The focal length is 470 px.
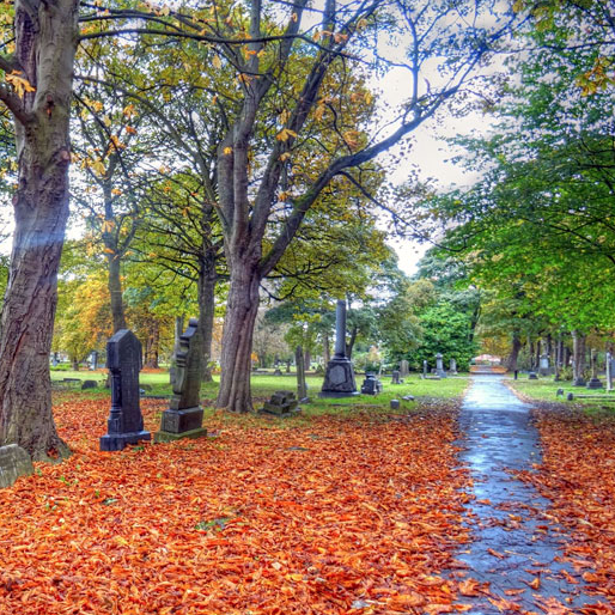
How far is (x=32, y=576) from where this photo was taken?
2.95 meters

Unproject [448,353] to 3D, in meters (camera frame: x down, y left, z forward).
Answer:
(4.48, -13.50, 46.19)

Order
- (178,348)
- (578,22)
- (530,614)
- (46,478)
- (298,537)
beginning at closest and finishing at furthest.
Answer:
(530,614) < (298,537) < (46,478) < (178,348) < (578,22)

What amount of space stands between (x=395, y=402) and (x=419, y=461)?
742cm

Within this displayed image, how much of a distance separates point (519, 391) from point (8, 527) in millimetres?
24352

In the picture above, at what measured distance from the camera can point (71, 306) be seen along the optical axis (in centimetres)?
3355

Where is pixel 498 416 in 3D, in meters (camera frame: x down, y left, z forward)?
(2.94, -5.10, 12.82)

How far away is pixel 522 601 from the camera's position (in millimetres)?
2976

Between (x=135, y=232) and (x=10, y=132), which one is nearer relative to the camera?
(x=10, y=132)

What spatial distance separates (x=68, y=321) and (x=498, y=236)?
31.0 metres

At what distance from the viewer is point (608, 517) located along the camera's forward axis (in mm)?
4589

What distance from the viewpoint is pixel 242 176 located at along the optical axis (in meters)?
11.3

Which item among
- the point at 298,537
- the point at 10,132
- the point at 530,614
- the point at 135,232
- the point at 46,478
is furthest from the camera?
the point at 135,232

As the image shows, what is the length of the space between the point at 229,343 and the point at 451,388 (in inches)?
709

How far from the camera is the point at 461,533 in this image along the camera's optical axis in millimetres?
4145

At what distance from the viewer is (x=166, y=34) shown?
606 centimetres

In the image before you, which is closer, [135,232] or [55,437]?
[55,437]

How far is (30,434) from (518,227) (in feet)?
33.7

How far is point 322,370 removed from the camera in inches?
1694

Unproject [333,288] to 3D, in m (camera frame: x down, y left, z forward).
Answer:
(-0.64, -0.89, 16.73)

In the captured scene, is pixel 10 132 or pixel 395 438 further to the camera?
pixel 10 132

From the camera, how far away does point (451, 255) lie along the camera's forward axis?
12108 mm

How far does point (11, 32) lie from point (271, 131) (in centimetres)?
666
